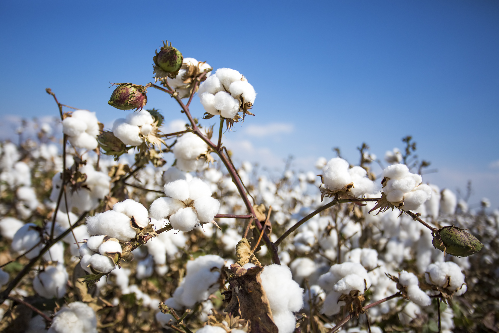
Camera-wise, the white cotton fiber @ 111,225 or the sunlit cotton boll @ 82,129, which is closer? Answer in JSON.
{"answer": "white cotton fiber"}

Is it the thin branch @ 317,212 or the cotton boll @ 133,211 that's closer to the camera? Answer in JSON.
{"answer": "cotton boll"}

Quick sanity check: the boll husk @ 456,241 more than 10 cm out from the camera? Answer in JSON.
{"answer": true}

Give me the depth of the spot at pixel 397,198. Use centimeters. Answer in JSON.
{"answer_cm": 31.0}

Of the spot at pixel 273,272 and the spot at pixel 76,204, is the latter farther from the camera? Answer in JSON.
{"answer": true}

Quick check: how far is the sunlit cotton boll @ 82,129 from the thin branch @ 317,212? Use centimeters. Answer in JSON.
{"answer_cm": 33.6}

